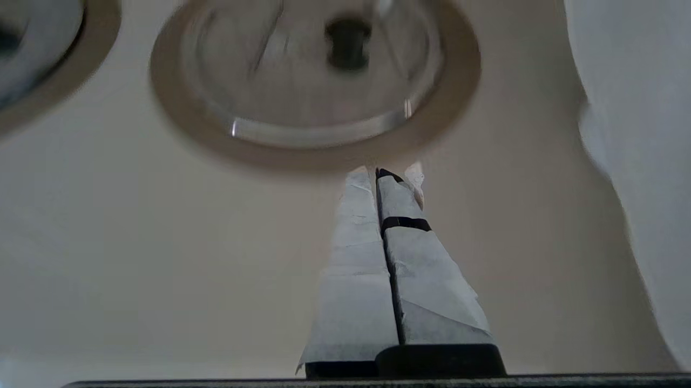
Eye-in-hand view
Query: Point (165,32) or point (36,124), which one's closer?
A. point (165,32) B. point (36,124)
Result: B.
Query: Please report the distance between the lens and the lid at pixel (303,81).
A. 174 mm B. 312 mm
Result: B.
Query: Find the distance between point (187,142) and the camera.
A. 610 mm B. 1317 mm C. 282 mm
Result: C.
Query: Of point (425,69) and point (245,209), which one is farther from the camera?
A. point (245,209) B. point (425,69)
Result: B.
